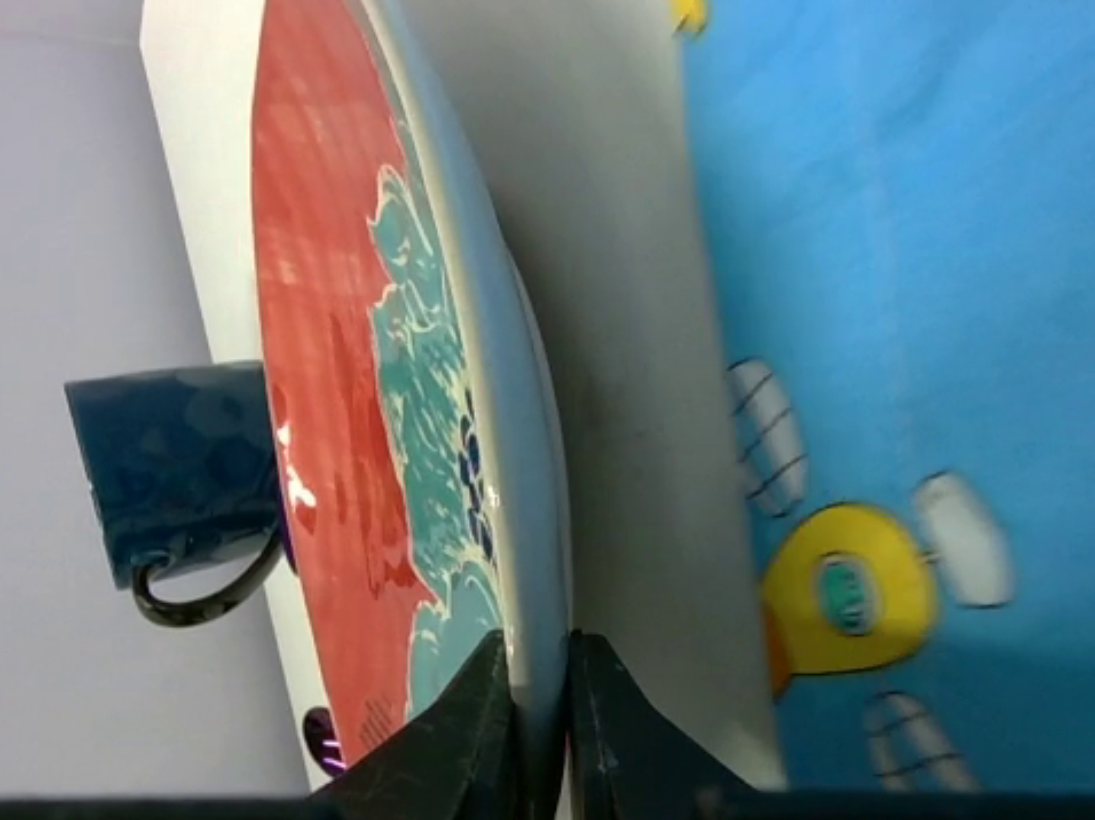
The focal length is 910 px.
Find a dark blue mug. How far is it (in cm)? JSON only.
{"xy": [177, 452], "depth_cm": 35.5}
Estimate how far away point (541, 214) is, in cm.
16.1
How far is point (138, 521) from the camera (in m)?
0.347
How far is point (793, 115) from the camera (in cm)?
10.3
